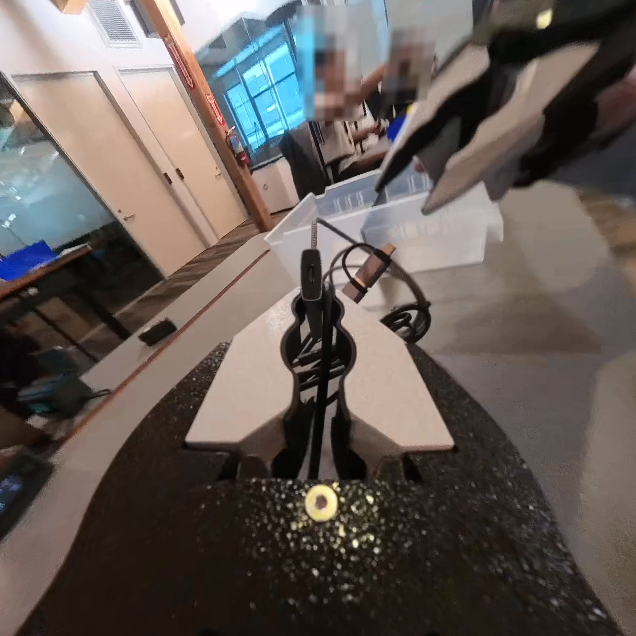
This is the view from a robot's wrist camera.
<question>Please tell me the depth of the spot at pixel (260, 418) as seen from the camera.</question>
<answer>About 6.9 centimeters from the camera.</answer>
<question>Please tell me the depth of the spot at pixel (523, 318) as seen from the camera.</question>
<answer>About 24.1 centimeters from the camera.</answer>
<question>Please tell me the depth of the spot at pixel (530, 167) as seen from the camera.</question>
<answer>About 17.7 centimeters from the camera.</answer>
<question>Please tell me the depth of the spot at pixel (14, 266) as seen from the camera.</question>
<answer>About 137.8 centimeters from the camera.</answer>
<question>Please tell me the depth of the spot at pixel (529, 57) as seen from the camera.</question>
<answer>About 15.7 centimeters from the camera.</answer>
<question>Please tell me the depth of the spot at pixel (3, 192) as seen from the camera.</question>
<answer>About 263.6 centimeters from the camera.</answer>
